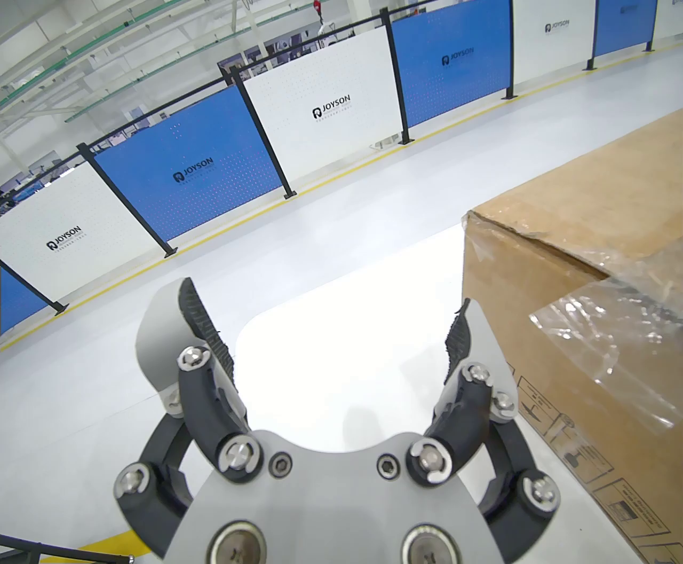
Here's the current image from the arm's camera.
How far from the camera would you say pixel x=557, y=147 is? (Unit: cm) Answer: 175.8 cm
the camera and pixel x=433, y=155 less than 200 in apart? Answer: yes
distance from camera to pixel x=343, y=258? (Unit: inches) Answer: 62.9 in
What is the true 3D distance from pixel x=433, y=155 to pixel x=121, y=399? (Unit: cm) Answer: 291.1 cm
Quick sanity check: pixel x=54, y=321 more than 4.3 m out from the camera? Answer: no
